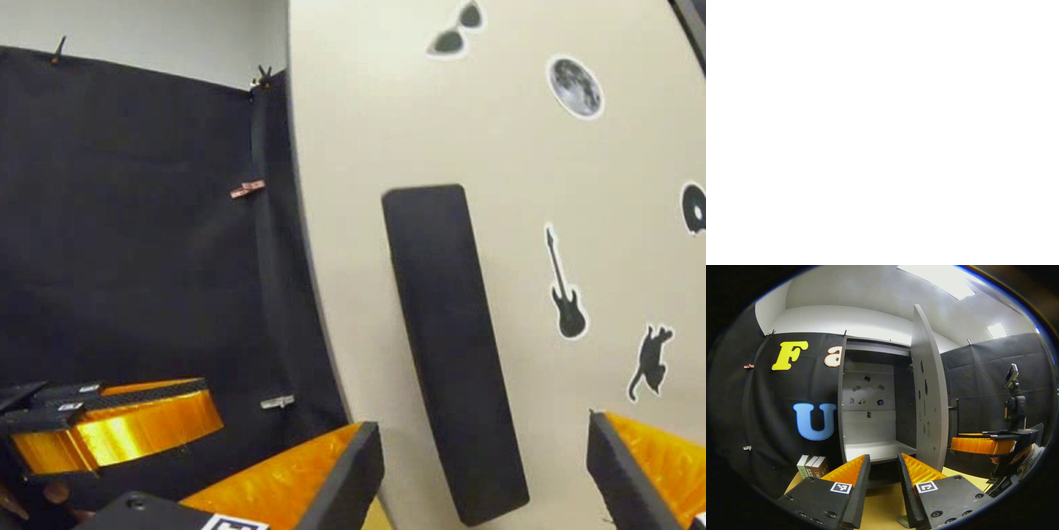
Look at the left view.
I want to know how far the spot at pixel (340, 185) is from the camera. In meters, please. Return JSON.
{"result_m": 0.16}
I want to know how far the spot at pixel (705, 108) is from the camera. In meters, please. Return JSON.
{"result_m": 0.26}
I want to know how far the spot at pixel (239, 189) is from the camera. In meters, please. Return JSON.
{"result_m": 1.33}
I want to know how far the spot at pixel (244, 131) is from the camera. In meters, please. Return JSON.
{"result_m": 1.40}
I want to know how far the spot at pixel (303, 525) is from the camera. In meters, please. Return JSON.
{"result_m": 0.09}
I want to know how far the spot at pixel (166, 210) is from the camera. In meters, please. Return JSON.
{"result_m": 1.25}
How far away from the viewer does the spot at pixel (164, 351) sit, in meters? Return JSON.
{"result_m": 1.20}
